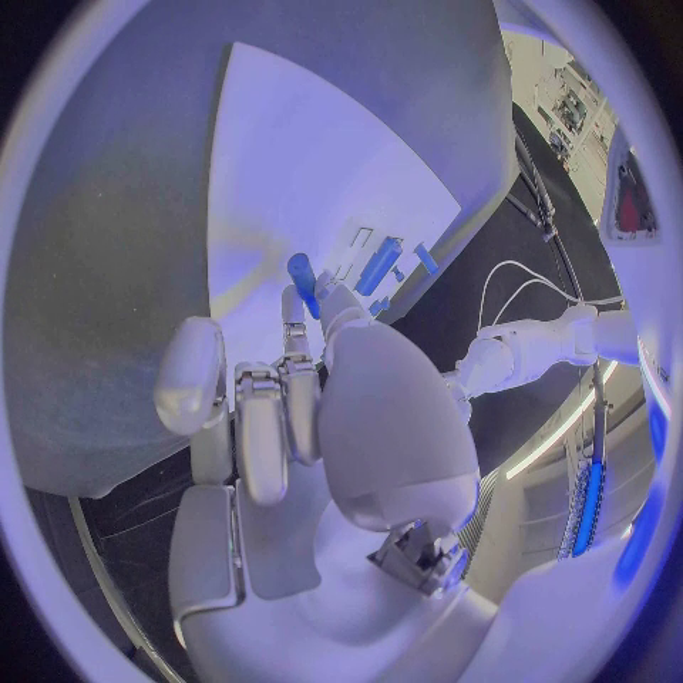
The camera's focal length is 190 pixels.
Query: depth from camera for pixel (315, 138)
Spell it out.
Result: three inches
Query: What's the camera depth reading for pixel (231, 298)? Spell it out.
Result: five inches
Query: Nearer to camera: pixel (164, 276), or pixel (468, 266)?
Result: pixel (164, 276)
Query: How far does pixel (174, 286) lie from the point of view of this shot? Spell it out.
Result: four inches
